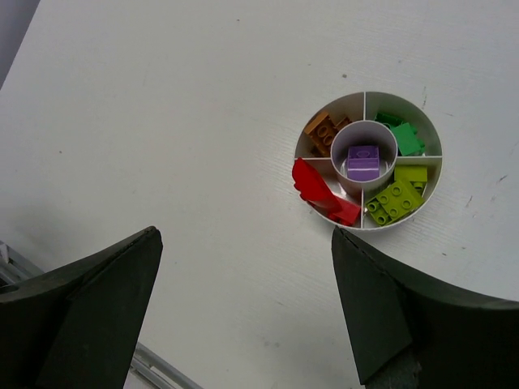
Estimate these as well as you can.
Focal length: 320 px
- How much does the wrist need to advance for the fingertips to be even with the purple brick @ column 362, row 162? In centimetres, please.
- 15.5 centimetres.
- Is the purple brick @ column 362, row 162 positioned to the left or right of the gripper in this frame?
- Right.
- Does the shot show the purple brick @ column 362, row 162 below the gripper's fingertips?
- No.
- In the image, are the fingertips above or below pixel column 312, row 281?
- Above.
